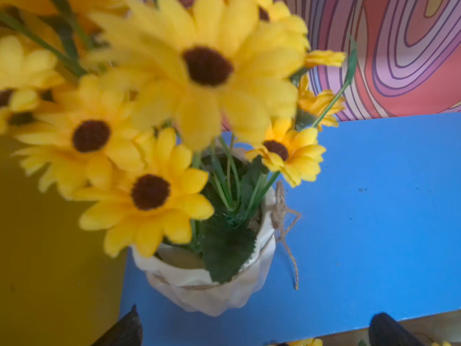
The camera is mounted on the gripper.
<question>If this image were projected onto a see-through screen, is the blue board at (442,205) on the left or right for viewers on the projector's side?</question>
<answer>right</answer>
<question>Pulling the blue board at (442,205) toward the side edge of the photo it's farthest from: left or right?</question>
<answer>left</answer>
